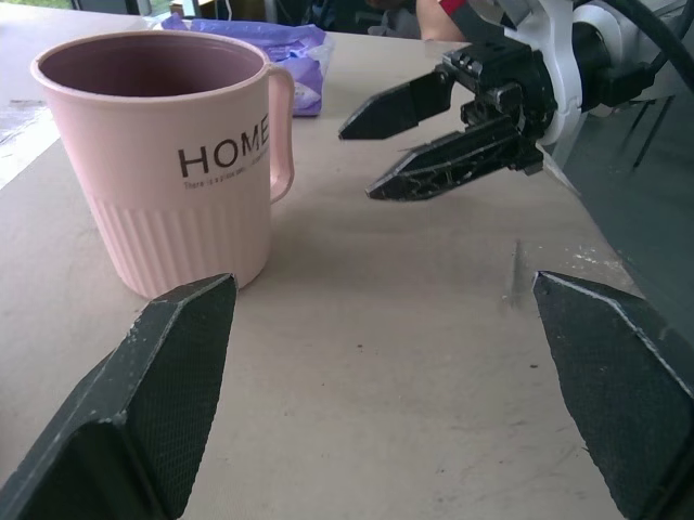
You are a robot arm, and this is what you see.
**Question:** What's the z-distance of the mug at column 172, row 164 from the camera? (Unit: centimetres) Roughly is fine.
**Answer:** 15 centimetres

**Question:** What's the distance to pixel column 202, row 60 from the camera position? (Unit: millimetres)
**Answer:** 190 millimetres

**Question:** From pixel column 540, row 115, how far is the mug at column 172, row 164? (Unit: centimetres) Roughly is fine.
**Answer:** 16 centimetres

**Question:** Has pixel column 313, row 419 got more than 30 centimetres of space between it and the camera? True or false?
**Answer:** false

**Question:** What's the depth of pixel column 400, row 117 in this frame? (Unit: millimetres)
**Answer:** 258 millimetres

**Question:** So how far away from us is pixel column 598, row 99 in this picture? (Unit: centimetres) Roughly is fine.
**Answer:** 21 centimetres

